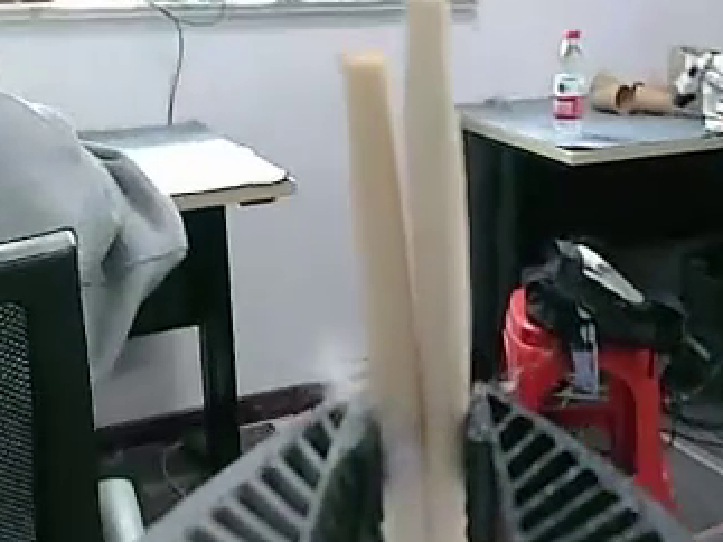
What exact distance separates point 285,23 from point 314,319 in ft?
2.078

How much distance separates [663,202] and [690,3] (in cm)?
55.2

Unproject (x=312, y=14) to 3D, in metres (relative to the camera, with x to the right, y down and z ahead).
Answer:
(-0.098, -0.509, 2.002)

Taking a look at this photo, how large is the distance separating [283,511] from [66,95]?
1828 millimetres

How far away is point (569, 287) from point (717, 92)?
538mm

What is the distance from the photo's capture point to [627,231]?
206.4 centimetres

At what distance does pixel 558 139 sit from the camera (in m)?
1.787

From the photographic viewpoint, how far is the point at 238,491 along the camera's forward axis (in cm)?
11.1

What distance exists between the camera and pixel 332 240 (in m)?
2.188

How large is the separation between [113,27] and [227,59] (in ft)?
0.741

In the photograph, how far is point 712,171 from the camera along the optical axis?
2099 millimetres

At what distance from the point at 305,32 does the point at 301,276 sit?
514 millimetres

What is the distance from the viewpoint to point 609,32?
2254 mm

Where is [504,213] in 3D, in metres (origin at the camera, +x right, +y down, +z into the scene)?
(0.277, -0.110, 1.945)

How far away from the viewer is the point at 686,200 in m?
2.096

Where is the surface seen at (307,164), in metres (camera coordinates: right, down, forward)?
(-0.112, -0.221, 2.109)

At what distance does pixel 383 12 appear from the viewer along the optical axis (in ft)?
6.756

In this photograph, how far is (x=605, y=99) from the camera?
2026 millimetres
